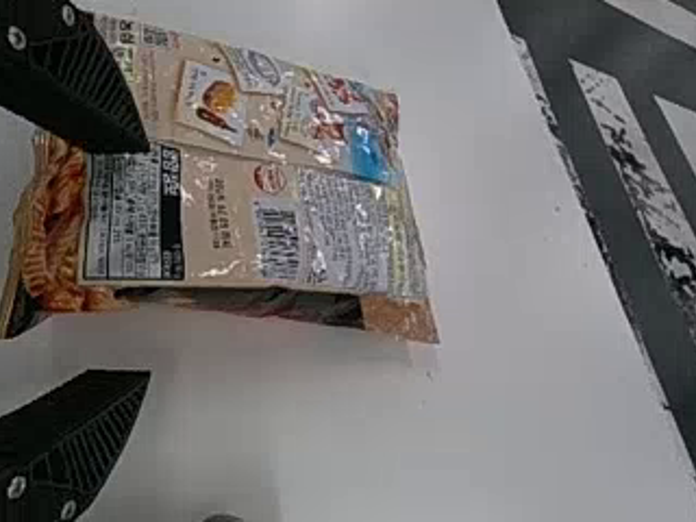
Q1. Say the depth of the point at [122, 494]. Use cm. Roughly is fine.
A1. about 18 cm

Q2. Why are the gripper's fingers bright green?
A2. They aren't green; they're black.

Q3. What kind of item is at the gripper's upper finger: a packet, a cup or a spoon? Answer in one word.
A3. Packet

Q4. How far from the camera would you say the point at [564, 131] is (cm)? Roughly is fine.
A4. about 216 cm

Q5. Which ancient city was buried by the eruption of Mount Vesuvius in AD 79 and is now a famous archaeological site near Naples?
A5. The city was Pompeii.

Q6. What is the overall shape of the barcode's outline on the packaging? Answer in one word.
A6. Rectangular

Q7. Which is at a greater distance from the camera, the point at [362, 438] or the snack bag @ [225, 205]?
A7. the point at [362, 438]

